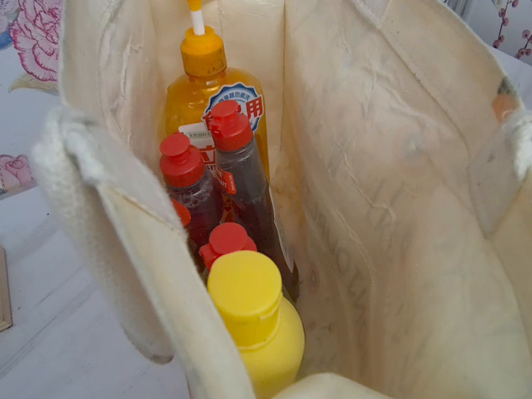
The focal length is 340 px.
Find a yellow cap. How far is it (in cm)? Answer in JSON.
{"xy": [245, 275], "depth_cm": 12.0}
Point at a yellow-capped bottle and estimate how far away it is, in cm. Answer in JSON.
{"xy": [211, 83], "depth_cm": 27.5}
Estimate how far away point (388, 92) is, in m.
0.20
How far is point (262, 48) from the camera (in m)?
0.29
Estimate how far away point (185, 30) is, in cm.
27.2
